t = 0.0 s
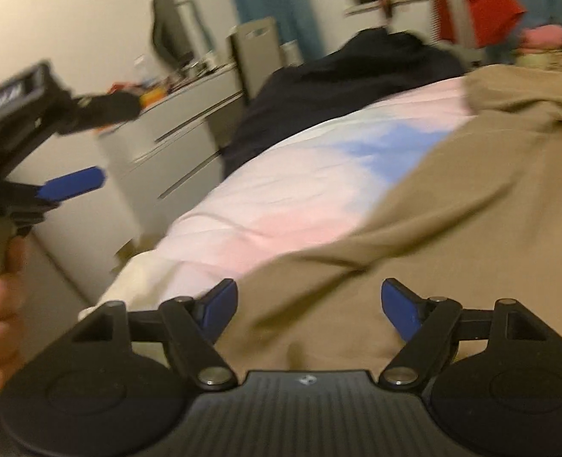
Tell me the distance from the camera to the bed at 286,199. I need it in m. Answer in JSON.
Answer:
{"value_m": 0.412}
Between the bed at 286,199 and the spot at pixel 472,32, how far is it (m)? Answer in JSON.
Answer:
{"value_m": 1.118}
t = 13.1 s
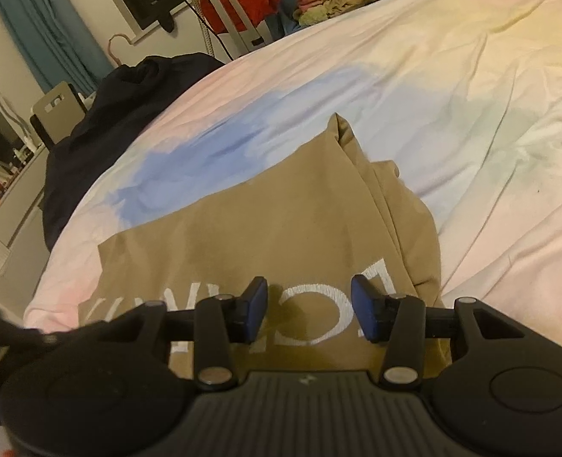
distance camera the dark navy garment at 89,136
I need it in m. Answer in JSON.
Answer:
{"value_m": 0.535}
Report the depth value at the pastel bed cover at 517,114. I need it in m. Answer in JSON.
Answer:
{"value_m": 0.205}
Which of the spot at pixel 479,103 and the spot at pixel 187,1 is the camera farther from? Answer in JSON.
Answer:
{"value": "spot at pixel 187,1"}
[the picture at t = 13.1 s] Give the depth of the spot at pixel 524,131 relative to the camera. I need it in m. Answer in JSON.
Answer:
{"value_m": 0.191}
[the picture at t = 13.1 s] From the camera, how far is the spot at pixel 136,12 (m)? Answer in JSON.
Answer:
{"value_m": 1.364}
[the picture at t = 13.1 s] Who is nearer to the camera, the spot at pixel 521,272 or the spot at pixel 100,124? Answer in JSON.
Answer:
{"value": "spot at pixel 521,272"}
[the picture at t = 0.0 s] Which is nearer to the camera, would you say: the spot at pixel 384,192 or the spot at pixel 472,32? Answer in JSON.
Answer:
{"value": "spot at pixel 384,192"}
